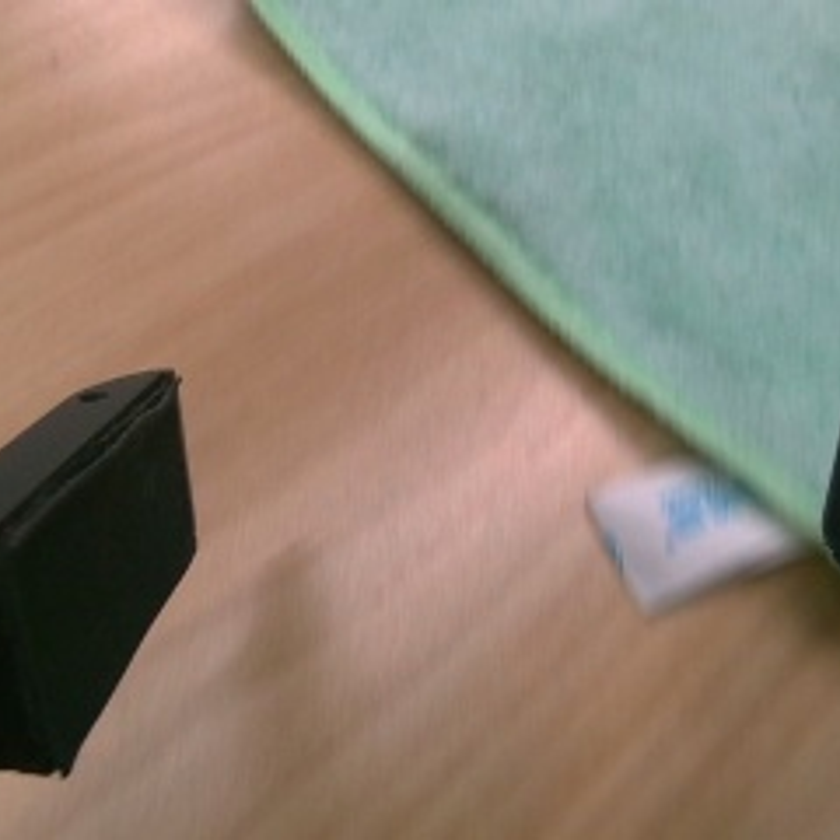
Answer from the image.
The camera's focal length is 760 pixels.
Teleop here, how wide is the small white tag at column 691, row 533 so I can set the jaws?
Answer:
0.026 m
